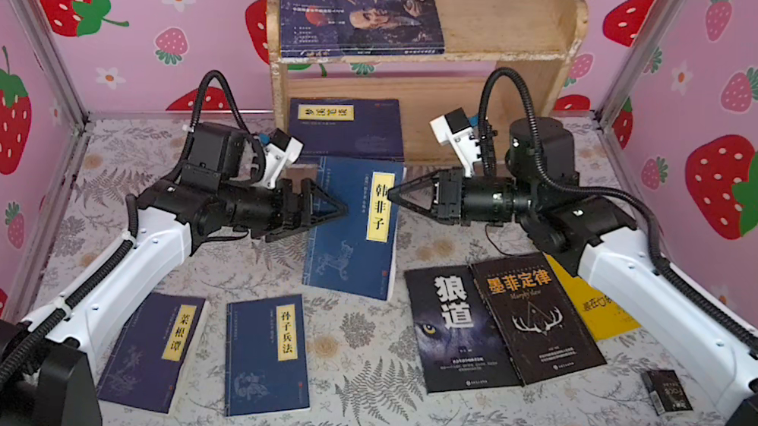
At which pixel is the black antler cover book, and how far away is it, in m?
(541, 332), 0.900 m
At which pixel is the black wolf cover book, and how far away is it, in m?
(460, 346), 0.891 m
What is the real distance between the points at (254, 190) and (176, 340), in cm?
33.5
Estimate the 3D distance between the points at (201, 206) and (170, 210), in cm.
3.4
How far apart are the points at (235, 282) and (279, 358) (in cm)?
16.7
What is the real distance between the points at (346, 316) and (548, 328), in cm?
33.0
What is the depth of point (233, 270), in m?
1.003
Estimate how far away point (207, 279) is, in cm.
98.7
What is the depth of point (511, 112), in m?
0.937
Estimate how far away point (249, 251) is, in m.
1.021
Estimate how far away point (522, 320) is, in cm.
90.8
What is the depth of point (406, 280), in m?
0.973
